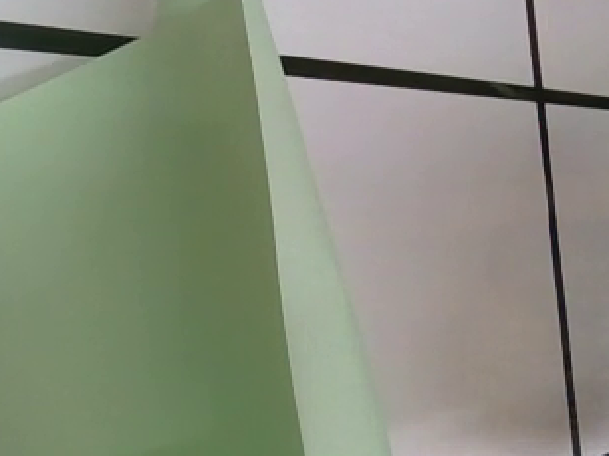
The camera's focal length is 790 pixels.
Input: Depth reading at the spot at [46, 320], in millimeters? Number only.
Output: 114
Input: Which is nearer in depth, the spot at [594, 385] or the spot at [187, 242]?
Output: spot at [187, 242]
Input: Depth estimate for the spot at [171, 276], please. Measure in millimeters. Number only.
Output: 130
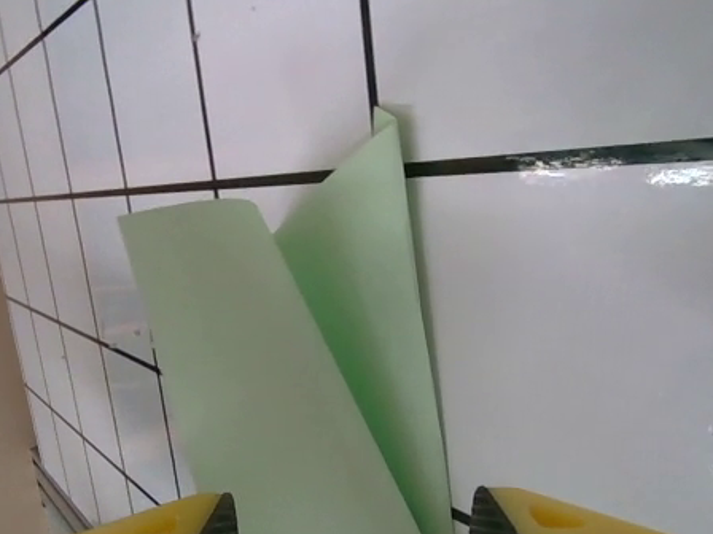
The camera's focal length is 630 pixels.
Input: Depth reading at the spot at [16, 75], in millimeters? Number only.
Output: 453
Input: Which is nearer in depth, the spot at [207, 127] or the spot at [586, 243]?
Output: spot at [586, 243]
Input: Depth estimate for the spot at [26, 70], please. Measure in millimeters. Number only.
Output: 433
